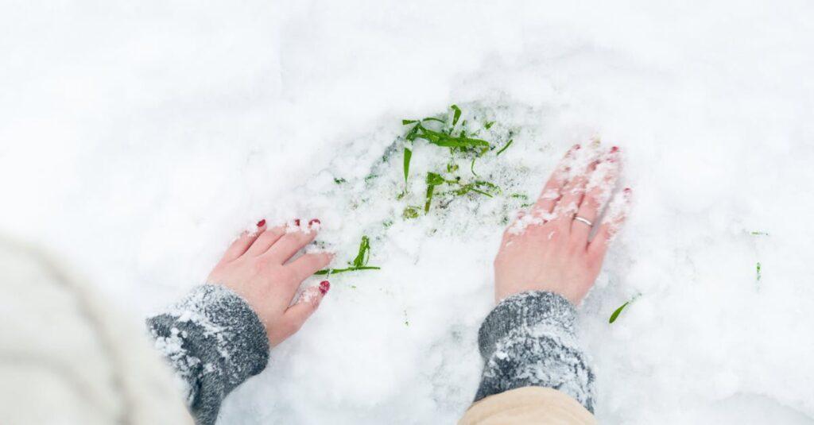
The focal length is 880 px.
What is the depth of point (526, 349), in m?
0.844
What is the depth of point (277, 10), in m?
0.924
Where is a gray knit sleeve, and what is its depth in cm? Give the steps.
Position in the image: (534, 348)
Edges: (486, 318), (592, 385)
Size in pixels = √((592 - 486)² + (385 - 318)²) = 125 px
Physical size ≈ 12.1 cm
Distance from the camera = focal length × physical size / size in pixels = 880 × 12.1 / 125 = 85.2 cm
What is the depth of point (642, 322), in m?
0.910
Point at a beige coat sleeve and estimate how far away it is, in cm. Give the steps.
Position in the image: (527, 407)
Edges: (467, 411), (590, 413)
Size in pixels = √((590 - 467)² + (413 - 411)²) = 123 px
Physical size ≈ 10.9 cm
Distance from the camera = focal length × physical size / size in pixels = 880 × 10.9 / 123 = 78.0 cm
